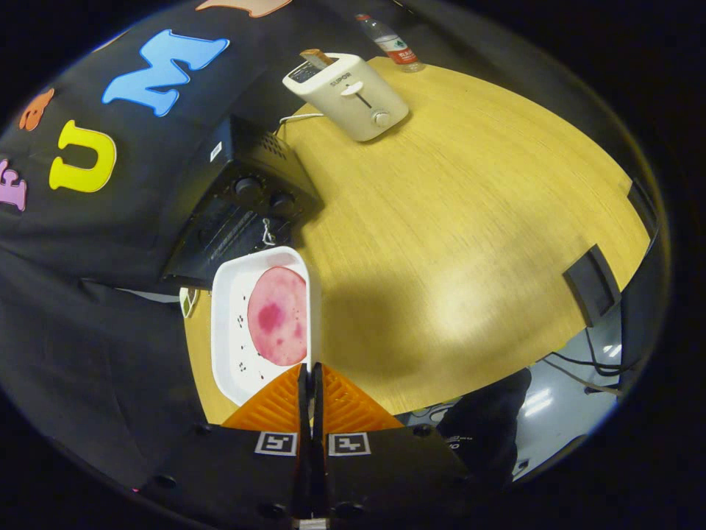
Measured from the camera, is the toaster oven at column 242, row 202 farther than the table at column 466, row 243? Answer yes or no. yes
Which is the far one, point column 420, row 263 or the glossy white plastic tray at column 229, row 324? point column 420, row 263
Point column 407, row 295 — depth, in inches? 11.2 in
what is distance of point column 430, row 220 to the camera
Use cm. 29.8 cm
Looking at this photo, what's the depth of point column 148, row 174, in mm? 514 mm
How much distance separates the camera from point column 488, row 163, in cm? 26.5 cm
